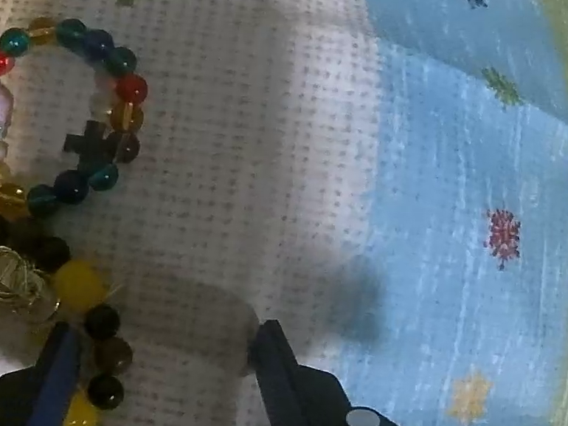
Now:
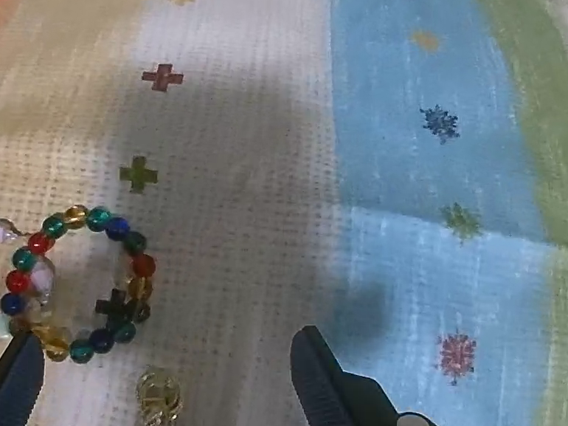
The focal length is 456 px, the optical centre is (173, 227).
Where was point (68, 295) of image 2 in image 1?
[28, 129]
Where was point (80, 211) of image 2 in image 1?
[49, 23]
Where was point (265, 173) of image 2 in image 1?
out of view
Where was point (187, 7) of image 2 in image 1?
out of view
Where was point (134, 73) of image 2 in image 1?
out of view
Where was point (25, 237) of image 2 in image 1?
out of view
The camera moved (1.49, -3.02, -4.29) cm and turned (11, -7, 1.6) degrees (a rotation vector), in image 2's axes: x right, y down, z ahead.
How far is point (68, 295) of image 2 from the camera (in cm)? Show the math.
Same point in image 1: (28, 129)
Lens distortion: too large to triangulate
Depth by eye ≈ 17.6 cm
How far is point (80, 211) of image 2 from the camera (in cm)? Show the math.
Same point in image 1: (49, 23)
Lens distortion: too large to triangulate
Depth by eye ≈ 18.7 cm
